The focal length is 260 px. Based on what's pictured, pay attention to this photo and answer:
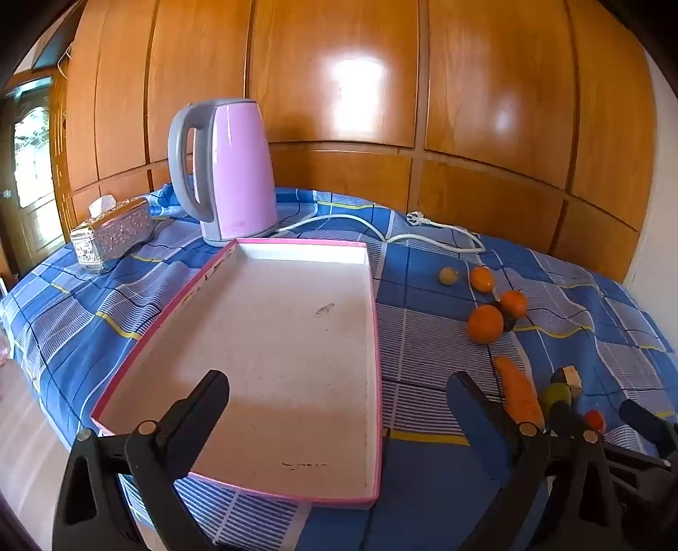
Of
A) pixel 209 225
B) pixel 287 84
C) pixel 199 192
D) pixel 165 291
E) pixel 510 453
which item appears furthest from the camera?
pixel 287 84

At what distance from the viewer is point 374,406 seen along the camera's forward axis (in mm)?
144

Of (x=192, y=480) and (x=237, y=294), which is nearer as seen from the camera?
(x=192, y=480)

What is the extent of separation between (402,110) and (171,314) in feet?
1.725

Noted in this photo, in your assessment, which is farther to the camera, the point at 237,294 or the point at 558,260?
the point at 558,260

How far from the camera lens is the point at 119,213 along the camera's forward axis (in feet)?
1.153

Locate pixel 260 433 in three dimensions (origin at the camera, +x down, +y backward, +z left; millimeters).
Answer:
(90, -147, 49)

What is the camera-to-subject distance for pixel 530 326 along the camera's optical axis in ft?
0.835

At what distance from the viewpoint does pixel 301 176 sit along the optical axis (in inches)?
21.07

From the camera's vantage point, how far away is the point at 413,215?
0.519 metres

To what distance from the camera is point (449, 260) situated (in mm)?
366

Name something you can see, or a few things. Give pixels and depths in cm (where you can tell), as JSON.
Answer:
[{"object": "silver tissue box", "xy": [114, 231]}, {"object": "pink kettle", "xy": [237, 169], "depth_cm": 33.8}]

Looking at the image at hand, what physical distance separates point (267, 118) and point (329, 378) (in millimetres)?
559

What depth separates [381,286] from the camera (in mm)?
314

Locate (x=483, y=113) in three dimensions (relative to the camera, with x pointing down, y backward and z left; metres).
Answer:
(-0.370, -0.371, -0.299)

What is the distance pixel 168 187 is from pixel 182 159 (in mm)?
437

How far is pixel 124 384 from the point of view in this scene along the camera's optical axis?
14.0 centimetres

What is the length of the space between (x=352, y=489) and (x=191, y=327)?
7.89 inches
